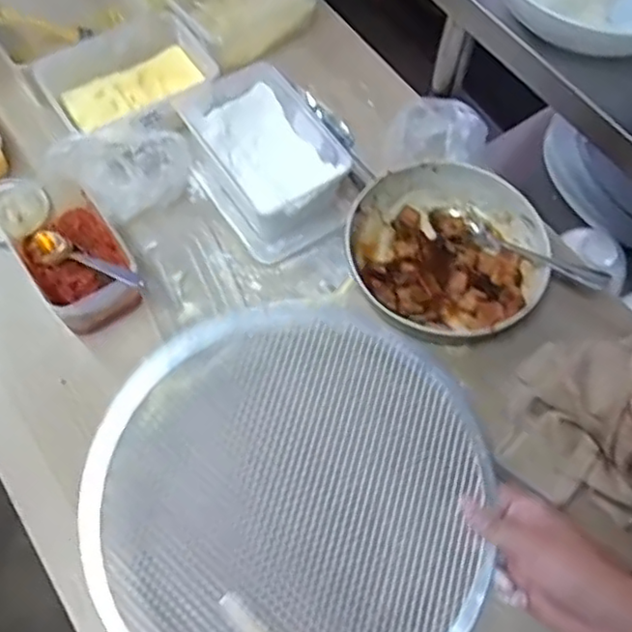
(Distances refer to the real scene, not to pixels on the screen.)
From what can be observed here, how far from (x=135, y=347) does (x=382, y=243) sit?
0.911 ft

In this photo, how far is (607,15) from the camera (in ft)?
1.975

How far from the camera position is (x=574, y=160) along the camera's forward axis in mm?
918

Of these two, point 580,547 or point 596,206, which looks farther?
point 596,206

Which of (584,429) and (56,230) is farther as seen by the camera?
(56,230)

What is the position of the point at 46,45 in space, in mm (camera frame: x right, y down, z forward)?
(-325, -326, 785)

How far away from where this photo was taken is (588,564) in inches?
17.42

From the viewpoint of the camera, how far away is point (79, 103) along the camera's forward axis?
2.410 feet

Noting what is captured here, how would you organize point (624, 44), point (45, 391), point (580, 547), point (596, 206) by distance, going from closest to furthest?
point (580, 547) < point (624, 44) < point (45, 391) < point (596, 206)

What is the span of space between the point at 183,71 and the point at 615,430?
23.17 inches

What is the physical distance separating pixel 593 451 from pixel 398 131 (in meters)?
0.397

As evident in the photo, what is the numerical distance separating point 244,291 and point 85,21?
18.61 inches

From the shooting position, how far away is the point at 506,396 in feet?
2.082

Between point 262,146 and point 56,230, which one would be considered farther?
point 262,146

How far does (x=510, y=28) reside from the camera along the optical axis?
0.622 m

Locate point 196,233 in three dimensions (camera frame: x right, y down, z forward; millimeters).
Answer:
(-127, -88, 697)

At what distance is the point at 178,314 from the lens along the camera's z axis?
0.654m

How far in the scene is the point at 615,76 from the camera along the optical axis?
592mm

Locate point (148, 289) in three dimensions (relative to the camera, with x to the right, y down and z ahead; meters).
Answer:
(-0.170, -0.027, 0.661)

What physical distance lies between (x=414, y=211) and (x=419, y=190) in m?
0.027

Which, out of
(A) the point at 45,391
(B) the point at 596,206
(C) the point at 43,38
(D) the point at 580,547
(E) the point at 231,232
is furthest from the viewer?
(B) the point at 596,206

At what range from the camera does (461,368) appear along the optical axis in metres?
0.646

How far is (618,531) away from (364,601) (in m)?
0.251
